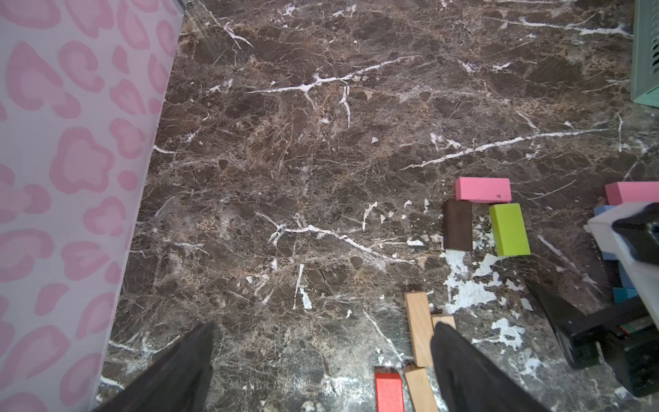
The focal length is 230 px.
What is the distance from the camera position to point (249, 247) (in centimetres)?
33.3

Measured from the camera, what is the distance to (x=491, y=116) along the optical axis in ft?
1.099

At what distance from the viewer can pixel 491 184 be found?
29.9cm

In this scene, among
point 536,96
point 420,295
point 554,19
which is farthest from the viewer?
point 554,19

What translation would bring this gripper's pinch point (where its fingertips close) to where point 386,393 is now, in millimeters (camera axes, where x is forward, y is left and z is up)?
(165, -73, -150)

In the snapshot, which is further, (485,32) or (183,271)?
(485,32)

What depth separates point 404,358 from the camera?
27.9 cm

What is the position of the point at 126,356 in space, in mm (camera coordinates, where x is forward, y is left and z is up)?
(318, 271, -196)

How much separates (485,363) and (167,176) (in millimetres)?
438

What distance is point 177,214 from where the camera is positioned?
14.08 inches

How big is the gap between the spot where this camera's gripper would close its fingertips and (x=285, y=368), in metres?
0.248

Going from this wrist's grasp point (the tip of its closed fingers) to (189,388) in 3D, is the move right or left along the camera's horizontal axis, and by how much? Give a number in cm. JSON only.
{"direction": "left", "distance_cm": 4.7}

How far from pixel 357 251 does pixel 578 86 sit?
1.271 ft

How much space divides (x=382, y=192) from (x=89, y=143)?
1.436 feet

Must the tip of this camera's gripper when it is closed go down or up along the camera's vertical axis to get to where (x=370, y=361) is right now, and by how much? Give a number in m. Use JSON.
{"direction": "down", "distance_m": 0.129}

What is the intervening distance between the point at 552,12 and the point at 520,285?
0.401 m

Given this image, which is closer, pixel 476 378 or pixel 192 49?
pixel 476 378

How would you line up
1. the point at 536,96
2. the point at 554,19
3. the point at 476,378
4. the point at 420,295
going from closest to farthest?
the point at 476,378, the point at 420,295, the point at 536,96, the point at 554,19

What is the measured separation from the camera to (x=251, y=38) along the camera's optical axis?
1.381ft

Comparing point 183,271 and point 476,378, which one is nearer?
point 476,378

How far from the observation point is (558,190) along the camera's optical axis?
0.990ft

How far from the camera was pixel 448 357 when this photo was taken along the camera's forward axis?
8.8cm

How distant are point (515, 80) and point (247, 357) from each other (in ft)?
1.737

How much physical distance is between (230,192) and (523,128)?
1.428 feet

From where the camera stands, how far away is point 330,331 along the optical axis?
0.295m

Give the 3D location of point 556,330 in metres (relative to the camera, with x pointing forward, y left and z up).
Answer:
(0.204, -0.208, -0.104)

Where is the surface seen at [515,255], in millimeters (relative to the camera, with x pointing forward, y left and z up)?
(277, -232, -57)
